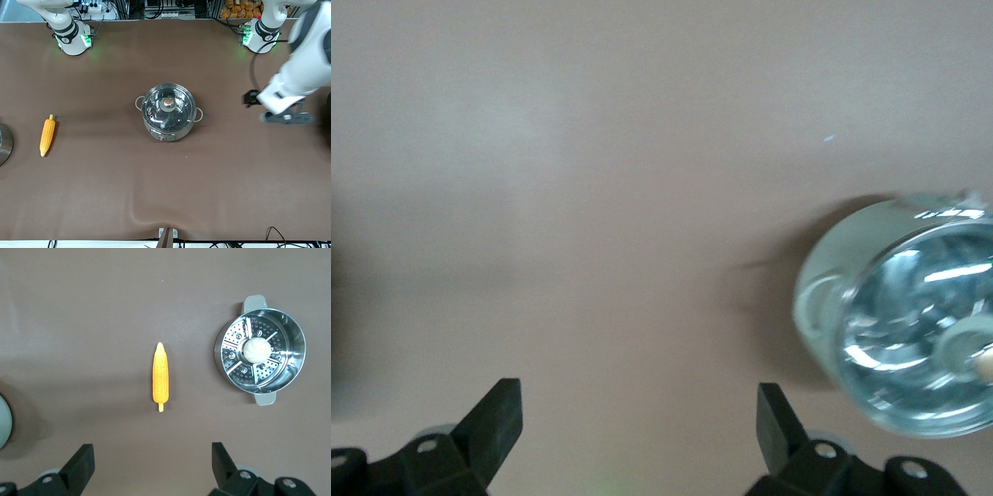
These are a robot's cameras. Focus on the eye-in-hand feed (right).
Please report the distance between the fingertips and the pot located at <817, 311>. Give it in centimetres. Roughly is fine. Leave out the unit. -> 32
